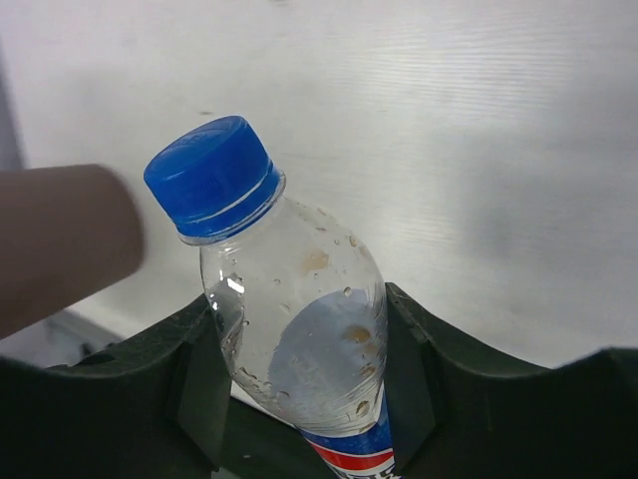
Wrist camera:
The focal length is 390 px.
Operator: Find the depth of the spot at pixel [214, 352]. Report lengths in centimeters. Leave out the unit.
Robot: 10.8
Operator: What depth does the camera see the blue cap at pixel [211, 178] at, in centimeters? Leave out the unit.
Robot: 9.3
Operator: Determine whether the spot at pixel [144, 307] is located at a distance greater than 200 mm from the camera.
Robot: Yes
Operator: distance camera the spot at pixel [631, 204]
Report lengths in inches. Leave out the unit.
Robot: 9.3
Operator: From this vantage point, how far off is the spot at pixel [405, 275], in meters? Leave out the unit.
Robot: 0.329
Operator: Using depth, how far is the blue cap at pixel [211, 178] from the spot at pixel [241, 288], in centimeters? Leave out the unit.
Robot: 3.1
